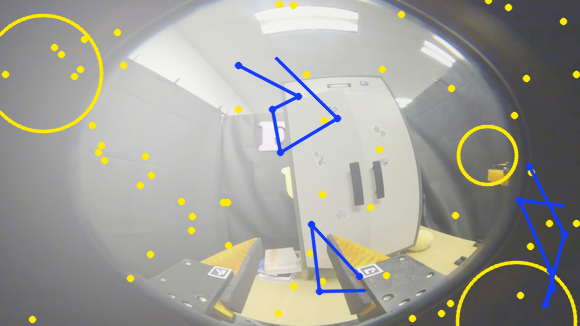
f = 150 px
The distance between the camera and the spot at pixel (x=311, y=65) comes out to 1.880 meters.
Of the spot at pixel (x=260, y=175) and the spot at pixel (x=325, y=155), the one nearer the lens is the spot at pixel (x=325, y=155).
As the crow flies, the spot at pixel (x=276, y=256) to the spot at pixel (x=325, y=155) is 0.716 meters.
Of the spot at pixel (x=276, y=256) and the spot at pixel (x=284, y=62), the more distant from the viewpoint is the spot at pixel (x=284, y=62).
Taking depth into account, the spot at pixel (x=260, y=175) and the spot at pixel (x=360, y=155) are 0.808 meters apart.
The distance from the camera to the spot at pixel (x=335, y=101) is 0.575 meters.
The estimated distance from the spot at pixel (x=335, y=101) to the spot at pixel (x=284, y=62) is 2.083 meters.
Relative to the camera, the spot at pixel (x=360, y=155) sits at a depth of 0.511 meters.
